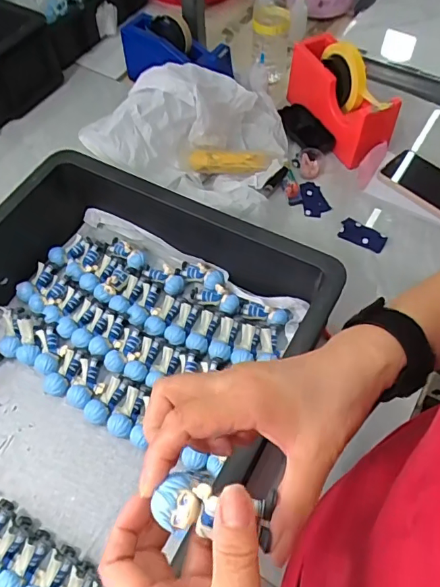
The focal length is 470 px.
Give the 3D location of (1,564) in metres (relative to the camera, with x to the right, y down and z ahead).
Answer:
(-0.207, 0.256, 0.443)

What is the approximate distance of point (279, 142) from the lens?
67.4 cm

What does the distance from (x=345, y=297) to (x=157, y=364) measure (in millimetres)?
252

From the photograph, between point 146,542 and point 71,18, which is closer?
point 146,542

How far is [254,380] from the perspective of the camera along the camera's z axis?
255 millimetres

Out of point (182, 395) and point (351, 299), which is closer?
point (182, 395)

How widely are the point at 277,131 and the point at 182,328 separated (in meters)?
0.324

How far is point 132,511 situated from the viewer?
24.6 cm

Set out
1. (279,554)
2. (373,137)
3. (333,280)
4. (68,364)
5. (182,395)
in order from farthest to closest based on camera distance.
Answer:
1. (373,137)
2. (68,364)
3. (333,280)
4. (182,395)
5. (279,554)

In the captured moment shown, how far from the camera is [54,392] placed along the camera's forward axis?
0.528 metres

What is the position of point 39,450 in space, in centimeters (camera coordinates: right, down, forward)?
(-19.6, 17.0, 50.9)

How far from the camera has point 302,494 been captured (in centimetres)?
23.7

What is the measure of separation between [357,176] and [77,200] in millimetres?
379

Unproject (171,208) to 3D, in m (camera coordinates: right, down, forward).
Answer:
(-0.057, -0.100, 0.547)

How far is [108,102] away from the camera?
78.2 centimetres

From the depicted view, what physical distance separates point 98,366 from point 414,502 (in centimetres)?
40.3

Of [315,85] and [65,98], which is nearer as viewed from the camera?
[315,85]

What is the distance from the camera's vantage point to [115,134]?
2.052 ft

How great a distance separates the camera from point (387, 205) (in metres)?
0.628

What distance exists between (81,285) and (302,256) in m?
0.288

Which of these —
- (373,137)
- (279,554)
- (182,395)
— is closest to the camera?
(279,554)

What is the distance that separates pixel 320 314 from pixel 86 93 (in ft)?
1.970

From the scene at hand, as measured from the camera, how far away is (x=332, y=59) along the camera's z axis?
0.614 m
